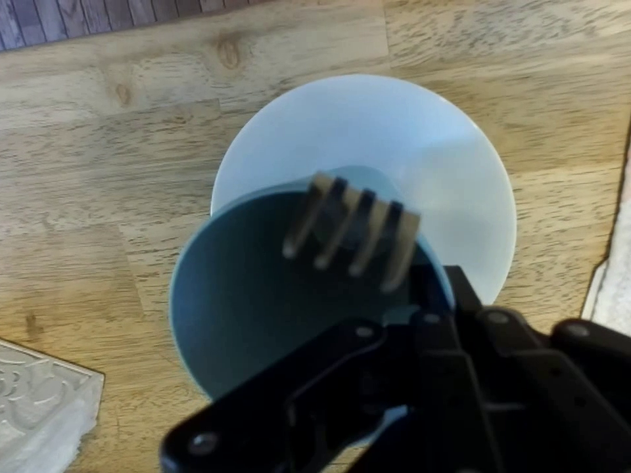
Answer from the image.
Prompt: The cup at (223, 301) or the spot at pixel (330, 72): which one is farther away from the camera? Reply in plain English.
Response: Comparing the cup at (223, 301) with the spot at pixel (330, 72), the object at greater depth is the spot at pixel (330, 72).

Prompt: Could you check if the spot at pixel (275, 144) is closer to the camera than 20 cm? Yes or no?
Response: no

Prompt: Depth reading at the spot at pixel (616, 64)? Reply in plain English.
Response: The depth of the spot at pixel (616, 64) is 23.8 cm.

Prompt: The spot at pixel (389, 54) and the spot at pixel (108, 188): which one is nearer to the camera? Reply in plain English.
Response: Looking at the spot at pixel (389, 54) and the spot at pixel (108, 188), the camera sits closer to the spot at pixel (389, 54).

